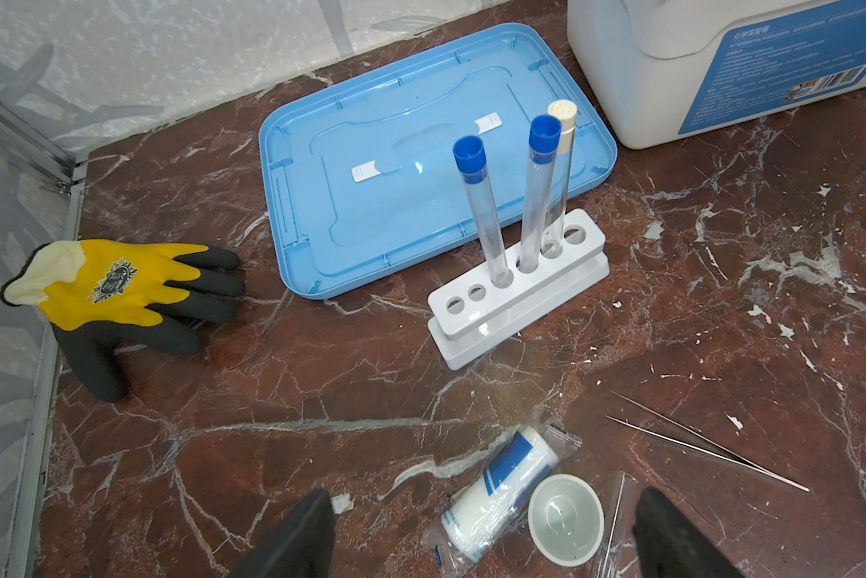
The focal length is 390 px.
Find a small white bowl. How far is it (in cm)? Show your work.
Position in the image: (566, 518)
Edge pixels: (529, 524), (603, 516)
Size in the image = √((603 - 529)² + (524 - 516)²) = 74 px
Real size ≈ 4.5 cm
Depth = focal length × real size / size in the image = 390 × 4.5 / 74 = 23.7 cm
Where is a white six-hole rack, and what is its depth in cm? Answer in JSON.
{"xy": [516, 289], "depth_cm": 29.1}
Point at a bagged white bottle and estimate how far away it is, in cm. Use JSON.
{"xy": [499, 495], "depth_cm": 25.0}
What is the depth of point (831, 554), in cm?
24.6
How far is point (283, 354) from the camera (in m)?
0.340
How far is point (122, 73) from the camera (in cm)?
46.3
